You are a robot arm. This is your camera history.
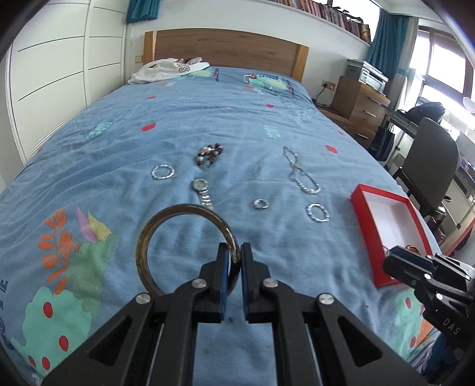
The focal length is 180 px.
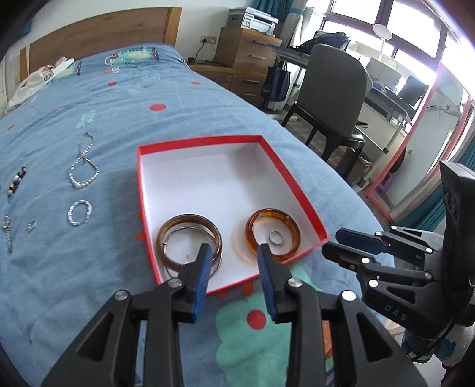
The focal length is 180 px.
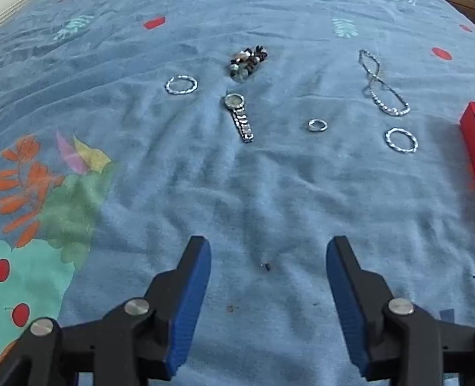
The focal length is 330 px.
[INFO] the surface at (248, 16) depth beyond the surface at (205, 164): 21.3 centimeters
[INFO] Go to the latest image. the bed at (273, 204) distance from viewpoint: 29.4 centimeters
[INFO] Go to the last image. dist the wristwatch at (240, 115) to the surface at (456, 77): 38.7 centimeters
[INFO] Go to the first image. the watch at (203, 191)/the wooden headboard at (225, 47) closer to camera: the watch
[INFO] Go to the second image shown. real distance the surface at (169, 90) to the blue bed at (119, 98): 16.8 centimeters
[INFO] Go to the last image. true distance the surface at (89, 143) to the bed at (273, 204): 20.9 centimeters
